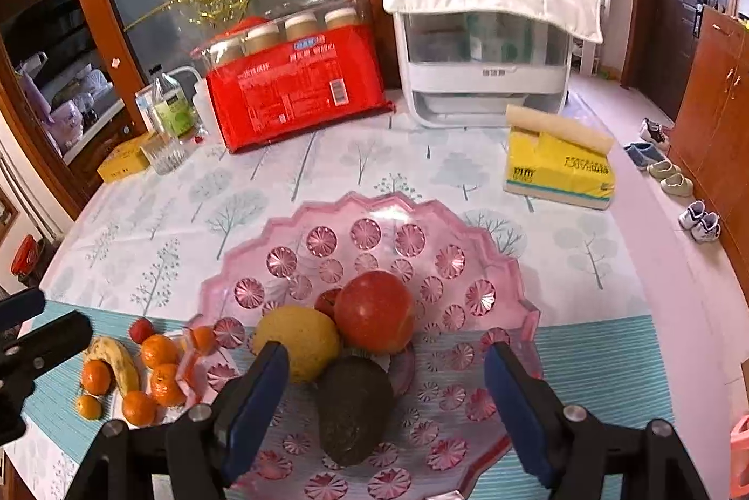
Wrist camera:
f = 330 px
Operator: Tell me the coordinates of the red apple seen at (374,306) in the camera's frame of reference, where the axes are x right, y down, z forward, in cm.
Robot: (-0.9, 3.5, 23.6)
